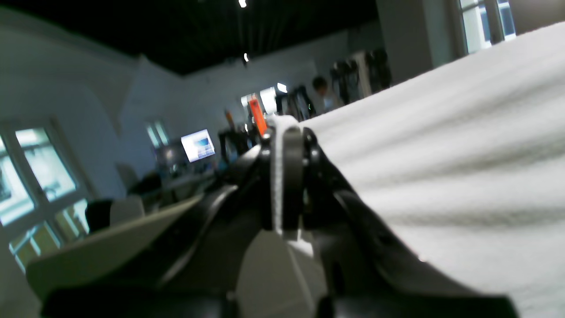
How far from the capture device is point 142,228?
1.667ft

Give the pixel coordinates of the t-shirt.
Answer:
(442,155)

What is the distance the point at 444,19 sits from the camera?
3371mm

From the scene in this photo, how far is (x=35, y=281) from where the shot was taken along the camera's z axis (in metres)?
0.51

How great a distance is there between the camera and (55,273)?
0.51 metres

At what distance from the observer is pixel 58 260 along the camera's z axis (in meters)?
0.51

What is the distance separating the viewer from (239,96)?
4.76 metres
